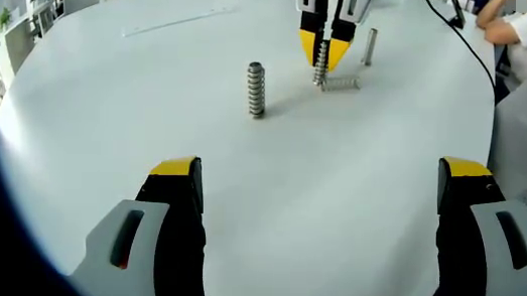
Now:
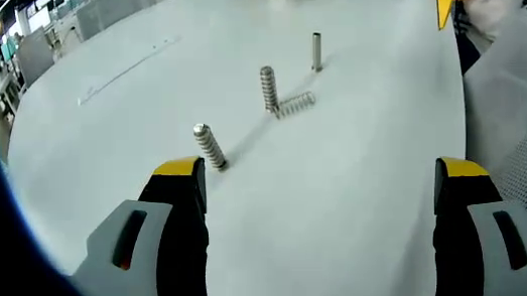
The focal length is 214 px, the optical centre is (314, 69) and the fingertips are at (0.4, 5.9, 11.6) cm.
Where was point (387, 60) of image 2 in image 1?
[431, 74]
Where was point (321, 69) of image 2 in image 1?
[370, 65]
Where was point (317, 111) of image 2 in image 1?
[358, 97]
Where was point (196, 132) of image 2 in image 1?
[251, 69]
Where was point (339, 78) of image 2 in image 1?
[384, 76]
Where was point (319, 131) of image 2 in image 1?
[359, 112]
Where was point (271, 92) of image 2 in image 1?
[323, 66]
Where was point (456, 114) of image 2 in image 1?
[483, 132]
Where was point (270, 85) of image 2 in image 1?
[324, 58]
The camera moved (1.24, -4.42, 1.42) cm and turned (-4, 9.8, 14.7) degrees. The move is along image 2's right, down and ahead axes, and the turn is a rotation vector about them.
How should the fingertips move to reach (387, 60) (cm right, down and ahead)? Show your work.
Match in image 1: (431, 74)
Lens distortion: too large to triangulate
Depth by eye ≈ 34.4 cm
Right of the camera ≈ 12.1 cm
Down from the camera ≈ -1.4 cm
From the fingertips = (right, down, depth) - fingertips = (12.1, -1.4, 34.4) - (0.4, 5.9, 11.6) = (11.7, -7.3, 22.8) cm
Is that point where the fingertips would close? no
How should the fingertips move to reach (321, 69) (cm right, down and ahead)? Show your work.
Match in image 1: (370, 65)
Lens distortion: small
With the camera's turn undone = (370, 65) rotated by (4, -9.8, -14.7) degrees = (328, 41)
Disparity in y = 41 - 69 = -28 px
Pixels from centre = 41 - 69 = -28 px
Depth = (focal length × move down - pixels from centre × move ahead) / disparity = (214 × (-4.42) - (-28) × 1.42) / (-28) = (-945.88 - (-39.76)) / (-28) = -906.12 / (-28) = 32.4 cm
Right of the camera = (x - centre x) × depth / focal length = (321 - 314) × 32.4 / 214 = 1.1 cm
Down from the camera = (y - centre y) × depth / focal length = (69 - 69) × 32.4 / 214 = 0.0 cm
From the fingertips = (right, down, depth) - fingertips = (1.1, 0.0, 32.4) - (0.4, 5.9, 11.6) = (0.7, -5.9, 20.8) cm
Is that point where the fingertips would close? no
